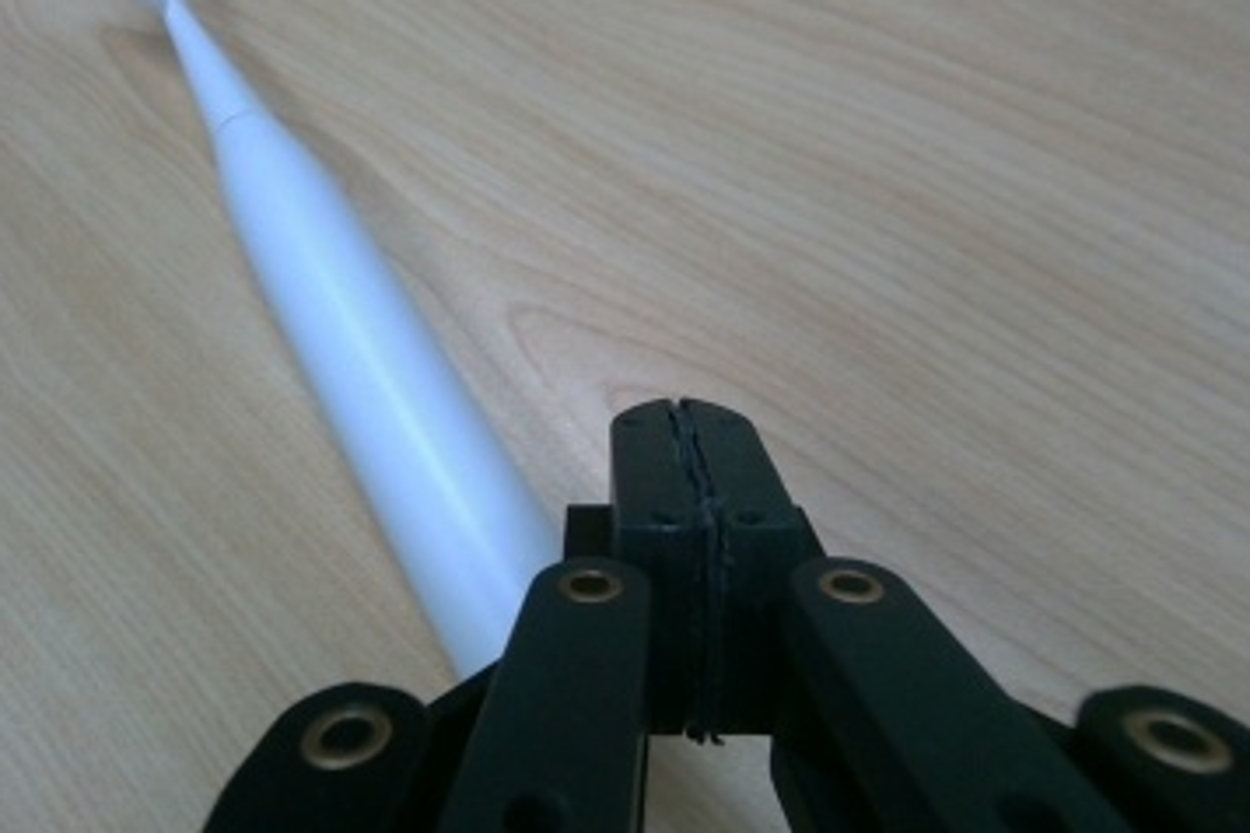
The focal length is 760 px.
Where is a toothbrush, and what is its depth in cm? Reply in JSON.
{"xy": [460, 512], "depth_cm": 11.6}
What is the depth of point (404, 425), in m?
0.138
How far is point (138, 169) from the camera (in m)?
0.187
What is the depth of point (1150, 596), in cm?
13.0
